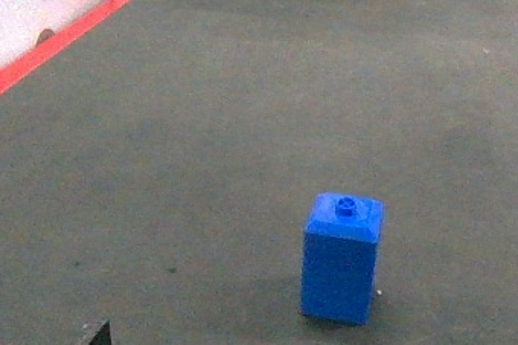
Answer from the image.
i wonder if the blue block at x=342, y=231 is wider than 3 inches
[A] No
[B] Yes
A
